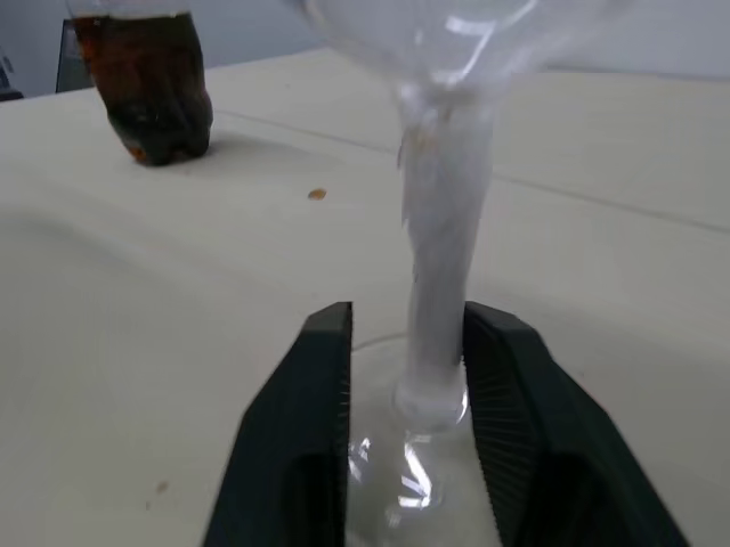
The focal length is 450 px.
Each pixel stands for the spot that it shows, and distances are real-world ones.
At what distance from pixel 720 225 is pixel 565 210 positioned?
67 mm

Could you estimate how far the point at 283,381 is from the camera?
0.227 ft

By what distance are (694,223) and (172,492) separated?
0.237 metres

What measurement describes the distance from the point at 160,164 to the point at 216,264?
0.509 feet

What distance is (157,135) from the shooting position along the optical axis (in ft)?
0.924

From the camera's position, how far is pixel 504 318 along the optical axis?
0.080m

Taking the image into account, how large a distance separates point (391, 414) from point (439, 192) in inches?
2.22

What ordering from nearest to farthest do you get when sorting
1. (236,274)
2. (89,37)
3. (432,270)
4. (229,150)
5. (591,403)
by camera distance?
1. (591,403)
2. (432,270)
3. (236,274)
4. (89,37)
5. (229,150)

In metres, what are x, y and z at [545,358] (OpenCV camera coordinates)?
(0.029, 0.013, 0.070)

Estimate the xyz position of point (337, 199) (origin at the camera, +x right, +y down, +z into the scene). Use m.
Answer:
(-0.013, -0.042, 0.244)

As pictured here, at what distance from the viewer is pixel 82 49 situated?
258mm

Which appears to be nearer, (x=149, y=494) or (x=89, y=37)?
(x=149, y=494)

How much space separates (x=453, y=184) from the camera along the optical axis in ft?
0.273

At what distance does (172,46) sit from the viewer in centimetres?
26.6

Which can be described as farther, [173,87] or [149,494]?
[173,87]

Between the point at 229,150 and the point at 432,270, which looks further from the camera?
the point at 229,150

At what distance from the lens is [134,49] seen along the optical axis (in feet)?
0.844

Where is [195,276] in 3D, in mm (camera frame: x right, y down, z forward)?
(-69, 0, 187)

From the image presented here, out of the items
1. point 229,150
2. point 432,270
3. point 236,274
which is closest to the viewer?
point 432,270

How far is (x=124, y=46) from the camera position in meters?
0.255

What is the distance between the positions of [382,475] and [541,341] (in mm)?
51

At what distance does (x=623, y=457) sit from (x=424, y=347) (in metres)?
0.040

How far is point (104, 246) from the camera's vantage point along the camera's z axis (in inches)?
8.42
